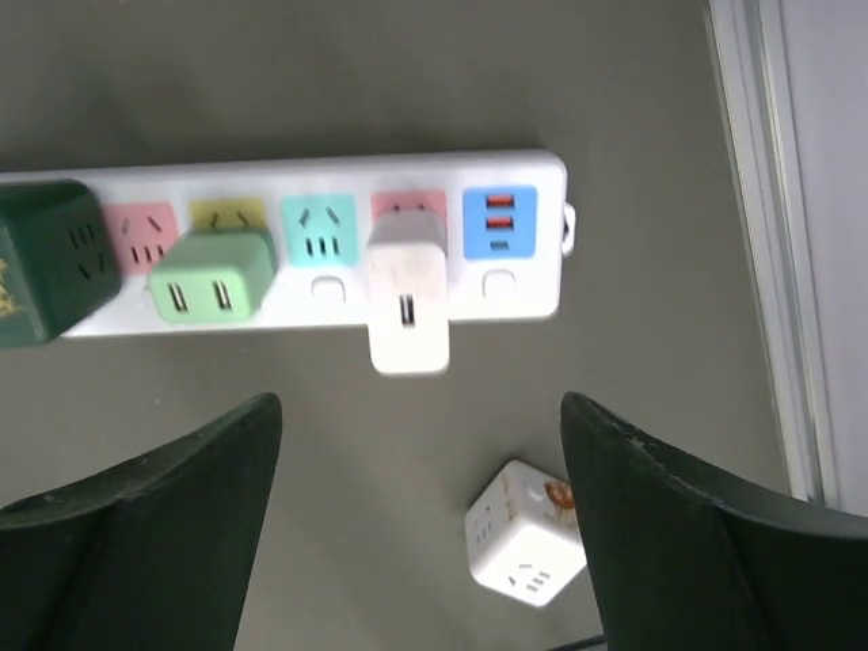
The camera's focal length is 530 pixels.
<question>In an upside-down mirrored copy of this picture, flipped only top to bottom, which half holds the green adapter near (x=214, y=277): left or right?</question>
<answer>left</answer>
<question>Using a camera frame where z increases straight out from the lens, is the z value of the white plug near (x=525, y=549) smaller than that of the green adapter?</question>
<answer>no</answer>
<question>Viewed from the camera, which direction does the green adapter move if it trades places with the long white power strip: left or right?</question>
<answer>right</answer>
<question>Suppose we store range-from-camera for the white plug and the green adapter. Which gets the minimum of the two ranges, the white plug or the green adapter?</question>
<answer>the green adapter</answer>
